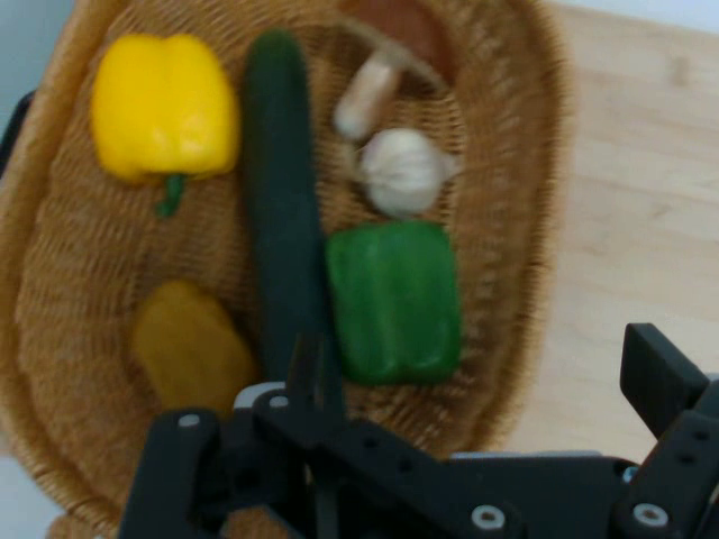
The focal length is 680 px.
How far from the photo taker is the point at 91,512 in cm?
28.8

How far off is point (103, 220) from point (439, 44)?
0.209 m

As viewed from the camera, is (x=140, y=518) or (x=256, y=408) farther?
(x=256, y=408)

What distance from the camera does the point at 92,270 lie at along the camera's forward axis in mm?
370

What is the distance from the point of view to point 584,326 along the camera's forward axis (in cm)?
38.3

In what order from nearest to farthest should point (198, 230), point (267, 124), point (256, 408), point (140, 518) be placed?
1. point (140, 518)
2. point (256, 408)
3. point (267, 124)
4. point (198, 230)

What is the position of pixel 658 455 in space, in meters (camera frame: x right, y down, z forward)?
(0.047, 0.030, 0.109)

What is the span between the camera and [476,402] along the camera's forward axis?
0.327m

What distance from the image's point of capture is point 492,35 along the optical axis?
0.398m

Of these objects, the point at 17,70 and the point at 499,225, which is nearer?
the point at 499,225

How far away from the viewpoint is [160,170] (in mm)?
339

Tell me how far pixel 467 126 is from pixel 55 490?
29.2 cm

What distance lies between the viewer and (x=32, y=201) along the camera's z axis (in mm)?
335

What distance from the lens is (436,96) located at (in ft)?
1.365

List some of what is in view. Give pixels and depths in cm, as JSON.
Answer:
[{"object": "cucumber", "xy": [282, 202], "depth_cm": 34.1}, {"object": "green pepper", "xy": [393, 298], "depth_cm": 32.0}]

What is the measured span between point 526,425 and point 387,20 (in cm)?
23.1

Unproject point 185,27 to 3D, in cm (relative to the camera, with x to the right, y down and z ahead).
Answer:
(-9.9, -13.7, 38.8)

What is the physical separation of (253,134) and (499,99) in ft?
0.482
